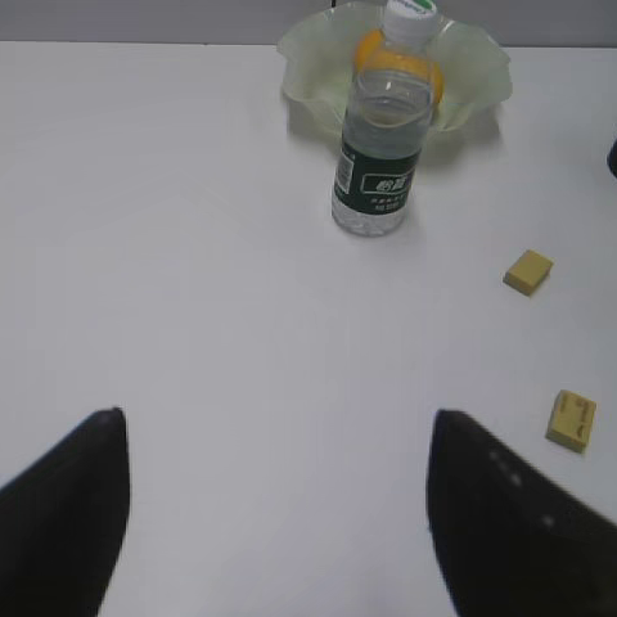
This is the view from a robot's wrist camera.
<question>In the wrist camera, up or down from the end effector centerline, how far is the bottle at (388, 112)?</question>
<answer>Go 29 mm up.</answer>
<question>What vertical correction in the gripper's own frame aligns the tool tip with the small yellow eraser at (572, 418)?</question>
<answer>Move 140 mm down.</answer>
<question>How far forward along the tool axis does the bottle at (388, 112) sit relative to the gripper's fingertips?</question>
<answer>I'd say 335 mm.</answer>
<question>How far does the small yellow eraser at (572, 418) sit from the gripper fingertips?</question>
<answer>Looks like 326 mm.</answer>
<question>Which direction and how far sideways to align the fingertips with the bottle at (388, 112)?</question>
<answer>Just about 80 mm right.</answer>
